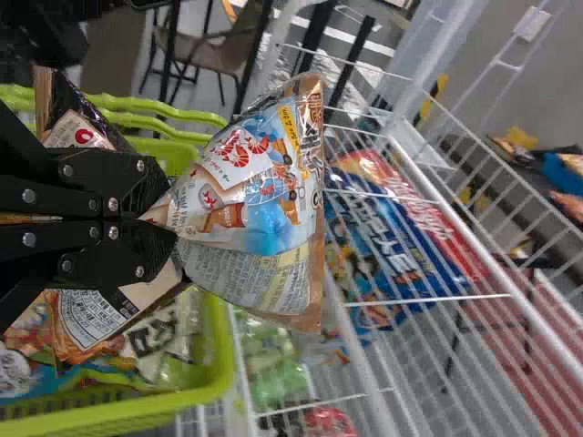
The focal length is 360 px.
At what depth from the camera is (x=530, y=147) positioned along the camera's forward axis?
1.59 meters

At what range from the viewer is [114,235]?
0.14 m

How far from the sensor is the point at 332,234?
537 mm

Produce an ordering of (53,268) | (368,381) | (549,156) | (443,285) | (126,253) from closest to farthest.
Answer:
1. (53,268)
2. (126,253)
3. (368,381)
4. (443,285)
5. (549,156)

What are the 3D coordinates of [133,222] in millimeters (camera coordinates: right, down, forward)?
(-67, 3, 148)

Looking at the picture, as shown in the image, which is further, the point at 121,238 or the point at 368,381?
the point at 368,381

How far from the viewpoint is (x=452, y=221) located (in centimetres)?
49.6

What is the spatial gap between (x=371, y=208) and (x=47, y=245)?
1.467 feet

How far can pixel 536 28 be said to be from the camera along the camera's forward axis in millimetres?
1454

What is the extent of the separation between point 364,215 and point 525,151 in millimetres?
1205

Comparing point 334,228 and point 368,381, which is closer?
point 368,381

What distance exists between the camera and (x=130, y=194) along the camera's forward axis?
146 millimetres

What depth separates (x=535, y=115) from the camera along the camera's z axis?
161.5 centimetres

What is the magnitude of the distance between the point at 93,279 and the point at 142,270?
27mm

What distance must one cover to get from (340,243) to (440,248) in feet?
0.45

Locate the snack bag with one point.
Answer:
(264, 209)

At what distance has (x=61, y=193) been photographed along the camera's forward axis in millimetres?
112

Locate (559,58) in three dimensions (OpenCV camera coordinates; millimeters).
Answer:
(1092, -654, 1471)
